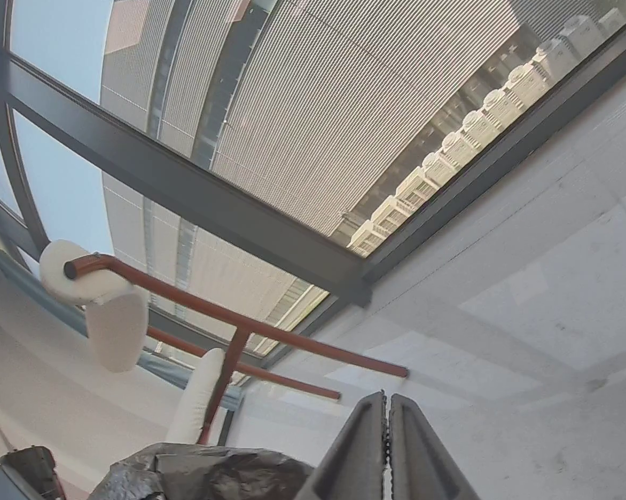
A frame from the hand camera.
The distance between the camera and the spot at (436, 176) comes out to 0.604 metres.
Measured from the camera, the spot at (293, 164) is 0.709 metres away.
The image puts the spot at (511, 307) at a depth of 0.365 metres.
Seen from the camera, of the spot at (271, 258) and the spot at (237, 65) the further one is the spot at (271, 258).
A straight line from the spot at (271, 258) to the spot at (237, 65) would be 0.479 metres long.
